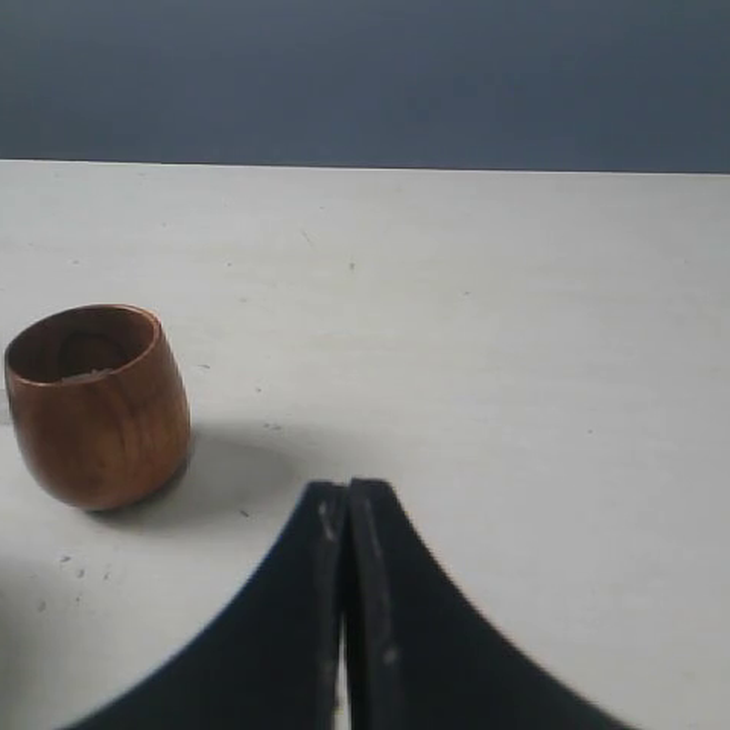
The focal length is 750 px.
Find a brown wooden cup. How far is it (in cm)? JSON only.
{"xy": [98, 399], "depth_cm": 30.6}
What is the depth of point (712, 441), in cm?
38.0
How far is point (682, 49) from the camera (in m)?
0.796
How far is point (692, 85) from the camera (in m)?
0.817
